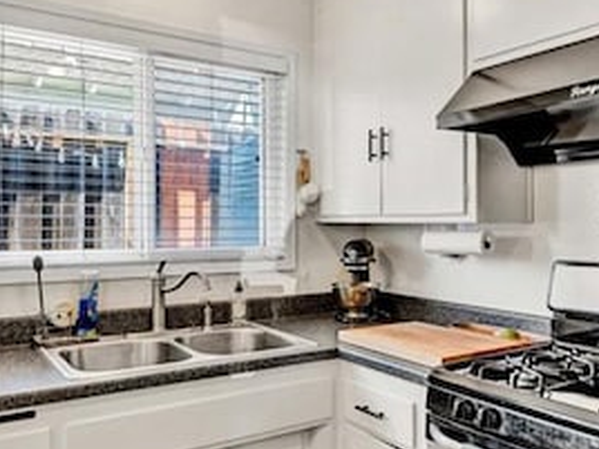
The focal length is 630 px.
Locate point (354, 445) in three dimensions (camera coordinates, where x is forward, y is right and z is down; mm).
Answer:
(2190, 192, 756)

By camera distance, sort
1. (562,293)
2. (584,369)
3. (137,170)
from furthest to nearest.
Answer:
(137,170)
(562,293)
(584,369)

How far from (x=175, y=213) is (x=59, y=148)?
53 cm

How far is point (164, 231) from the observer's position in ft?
8.67

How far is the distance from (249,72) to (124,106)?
610mm

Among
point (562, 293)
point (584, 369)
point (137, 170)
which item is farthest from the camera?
point (137, 170)

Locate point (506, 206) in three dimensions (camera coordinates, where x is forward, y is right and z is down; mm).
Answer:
(2197, 735, -67)

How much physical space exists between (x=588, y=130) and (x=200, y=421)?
1538 mm

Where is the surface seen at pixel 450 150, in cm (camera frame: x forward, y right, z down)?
(219, 54, -26)

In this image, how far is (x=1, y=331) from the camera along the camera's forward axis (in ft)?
7.38

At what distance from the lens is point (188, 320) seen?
2.62 metres

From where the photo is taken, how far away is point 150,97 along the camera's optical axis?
259 centimetres

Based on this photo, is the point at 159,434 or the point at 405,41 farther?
the point at 405,41

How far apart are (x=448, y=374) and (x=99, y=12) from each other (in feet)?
6.06

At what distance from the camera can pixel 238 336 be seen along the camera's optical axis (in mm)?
2549

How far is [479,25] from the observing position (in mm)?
2069

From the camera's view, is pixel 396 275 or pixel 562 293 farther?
pixel 396 275

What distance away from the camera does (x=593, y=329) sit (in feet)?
6.53

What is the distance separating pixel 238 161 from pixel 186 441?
1.30 m

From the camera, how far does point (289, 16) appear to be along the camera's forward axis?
9.51 feet

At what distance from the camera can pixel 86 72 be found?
245cm

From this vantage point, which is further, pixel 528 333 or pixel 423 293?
pixel 423 293

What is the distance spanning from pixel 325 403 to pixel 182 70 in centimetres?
148
